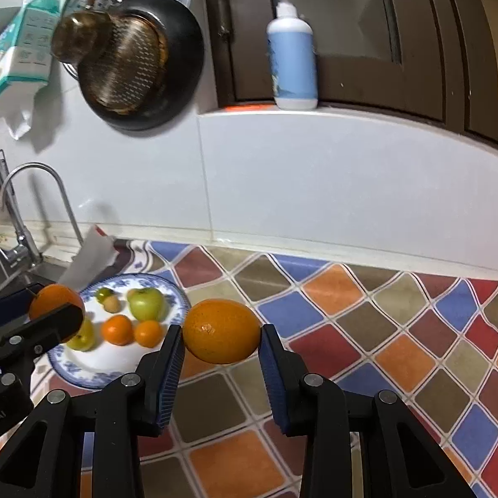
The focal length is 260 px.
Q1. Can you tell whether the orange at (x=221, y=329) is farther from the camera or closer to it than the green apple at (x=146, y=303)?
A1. Closer.

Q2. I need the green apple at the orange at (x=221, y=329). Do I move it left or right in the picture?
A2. Right.

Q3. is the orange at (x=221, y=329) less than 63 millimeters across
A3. Yes.

